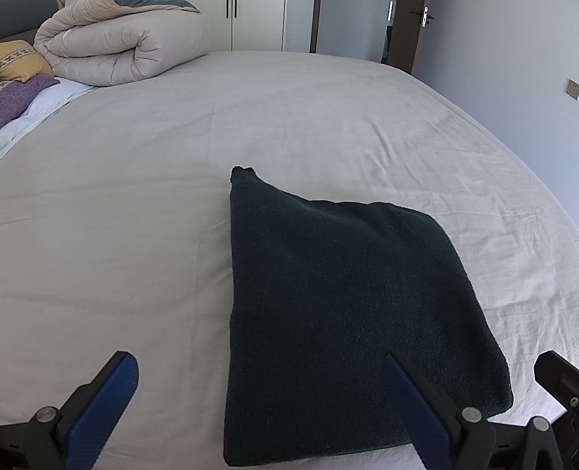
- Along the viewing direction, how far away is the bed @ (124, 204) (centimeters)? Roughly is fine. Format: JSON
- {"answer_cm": 35}
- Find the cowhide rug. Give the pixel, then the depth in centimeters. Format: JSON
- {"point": null, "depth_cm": null}
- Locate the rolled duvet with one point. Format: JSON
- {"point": [124, 45]}
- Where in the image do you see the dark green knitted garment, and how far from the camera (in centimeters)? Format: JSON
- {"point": [343, 299], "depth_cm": 24}
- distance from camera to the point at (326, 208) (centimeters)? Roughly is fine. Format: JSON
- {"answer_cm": 34}
